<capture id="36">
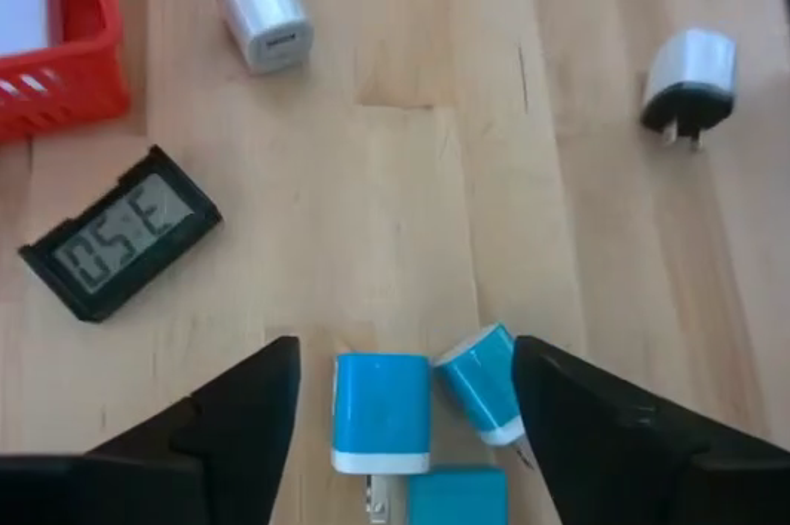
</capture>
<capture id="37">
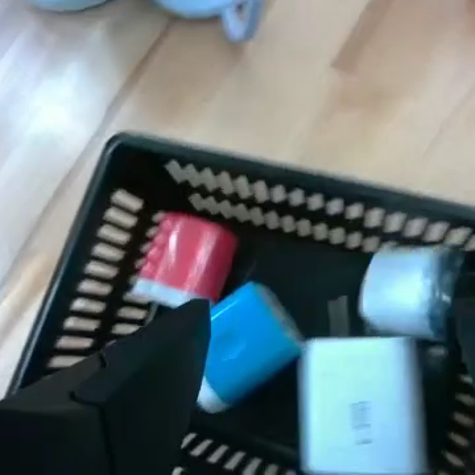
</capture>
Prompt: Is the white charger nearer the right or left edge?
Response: Right.

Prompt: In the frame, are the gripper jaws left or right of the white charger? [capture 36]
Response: Right.

